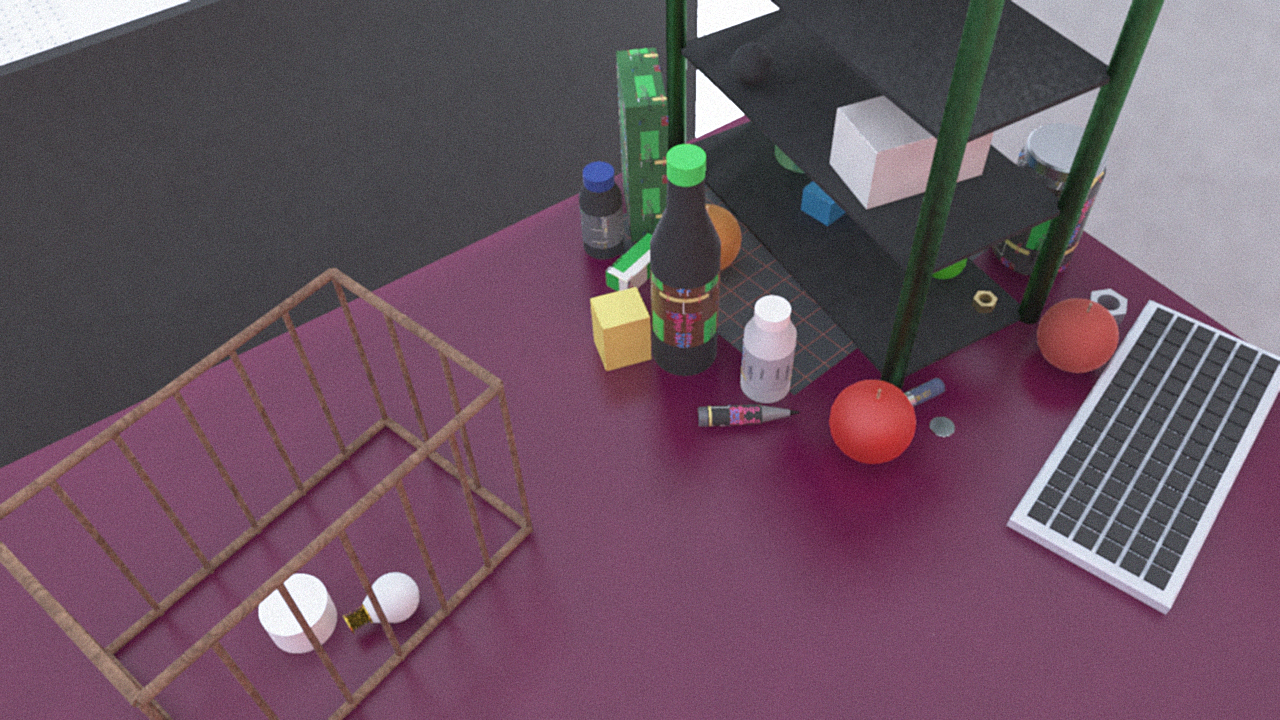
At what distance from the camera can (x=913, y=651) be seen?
78.2 centimetres

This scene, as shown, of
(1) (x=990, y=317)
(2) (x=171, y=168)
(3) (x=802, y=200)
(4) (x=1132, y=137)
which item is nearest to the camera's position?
(1) (x=990, y=317)

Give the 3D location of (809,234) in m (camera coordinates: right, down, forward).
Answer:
(0.174, -0.129, 1.068)

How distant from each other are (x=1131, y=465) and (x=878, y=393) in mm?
222

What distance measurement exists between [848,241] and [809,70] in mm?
174

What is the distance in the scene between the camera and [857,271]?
3.387ft

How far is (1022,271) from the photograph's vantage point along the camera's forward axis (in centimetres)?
102.0

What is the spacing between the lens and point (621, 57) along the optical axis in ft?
3.27

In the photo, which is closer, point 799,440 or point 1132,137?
point 799,440

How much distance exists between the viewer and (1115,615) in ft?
2.61

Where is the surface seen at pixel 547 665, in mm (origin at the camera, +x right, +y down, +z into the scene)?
(-70, 230, 783)

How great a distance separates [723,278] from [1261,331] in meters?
0.75

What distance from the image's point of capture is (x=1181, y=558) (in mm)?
810

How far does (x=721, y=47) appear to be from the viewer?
105.5 centimetres

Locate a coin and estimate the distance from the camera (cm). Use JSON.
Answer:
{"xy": [942, 427], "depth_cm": 91.1}

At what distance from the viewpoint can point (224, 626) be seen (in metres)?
0.60

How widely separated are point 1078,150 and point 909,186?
13.5cm

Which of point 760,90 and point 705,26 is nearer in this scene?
point 760,90
